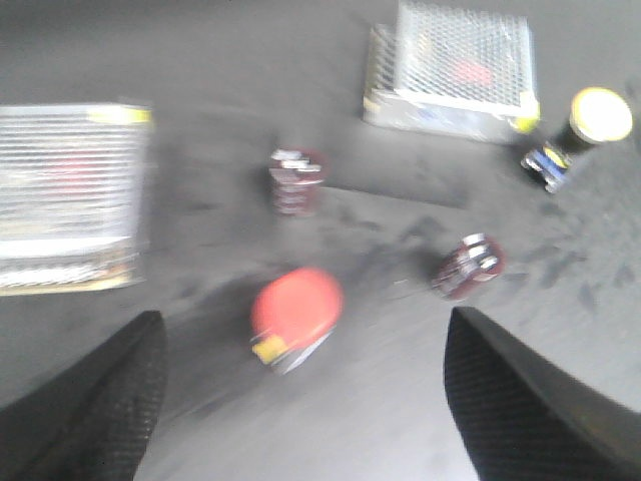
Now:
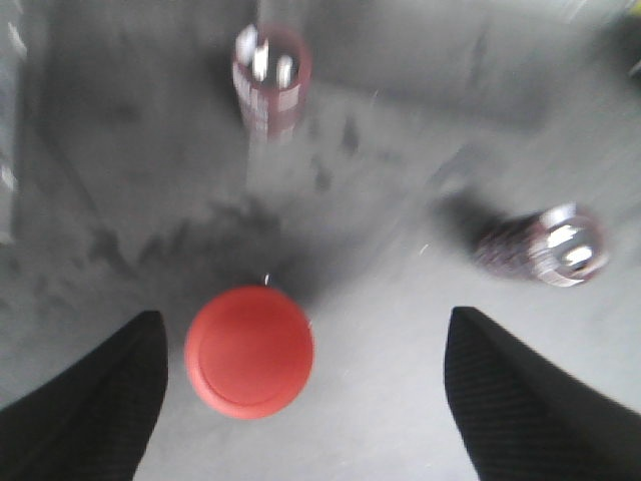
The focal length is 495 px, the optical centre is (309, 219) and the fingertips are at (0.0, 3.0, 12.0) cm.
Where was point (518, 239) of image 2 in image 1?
[452, 257]
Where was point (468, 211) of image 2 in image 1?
[425, 257]
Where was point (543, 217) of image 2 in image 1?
[465, 241]
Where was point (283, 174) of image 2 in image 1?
[304, 240]
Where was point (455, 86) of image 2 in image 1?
[409, 184]
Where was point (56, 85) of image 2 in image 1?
[159, 193]
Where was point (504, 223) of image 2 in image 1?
[446, 257]
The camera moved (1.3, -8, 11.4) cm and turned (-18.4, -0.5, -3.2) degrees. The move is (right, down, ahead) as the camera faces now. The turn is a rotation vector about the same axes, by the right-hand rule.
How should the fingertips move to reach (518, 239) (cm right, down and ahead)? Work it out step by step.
Same point in image 1: (452, 257)
Lens distortion: small
Without the rotation = (452, 257) rotated by (18.4, 0.5, 3.2) degrees = (463, 104)
Disparity in y = 104 − 239 = -135 px
Pixels from centre = 104 − 219 = -115 px
Depth = (focal length × move down − pixels from centre × move ahead) / disparity = (495 × (-8) − (-115) × 11.4) / (-135) = (-3960 − (-1311)) / (-135) = -2649 / (-135) = 19.6 cm
Right of the camera = (x − centre x) × depth / focal length = (518 − 309) × 19.6 / 495 = 8.3 cm
Down from the camera = (y − centre y) × depth / focal length = (239 − 219) × 19.6 / 495 = 0.8 cm
Offset = (right, down, depth) − fingertips = (8.3, 0.8, 19.6) − (0.0, 3.0, 12.0) = (8.3, -2.2, 7.6) cm
If I closed now, would that point be between the fingertips? no
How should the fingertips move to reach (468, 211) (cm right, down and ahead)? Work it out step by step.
Same point in image 1: (425, 257)
Lens distortion: small
Without the rotation = (425, 257) rotated by (18.4, 0.5, 3.2) degrees = (435, 102)
Disparity in y = 102 − 211 = -109 px
Pixels from centre = 102 − 219 = -117 px
Depth = (focal length × move down − pixels from centre × move ahead) / disparity = (495 × (-8) − (-117) × 11.4) / (-109) = (-3960 − (-1333.8)) / (-109) = -2626.2 / (-109) = 24.1 cm
Right of the camera = (x − centre x) × depth / focal length = (468 − 309) × 24.1 / 495 = 7.7 cm
Down from the camera = (y − centre y) × depth / focal length = (211 − 219) × 24.1 / 495 = -0.4 cm
Offset = (right, down, depth) − fingertips = (7.7, -0.4, 24.1) − (0.0, 3.0, 12.0) = (7.7, -3.4, 12.1) cm
If I closed now, would that point be between the fingertips? no
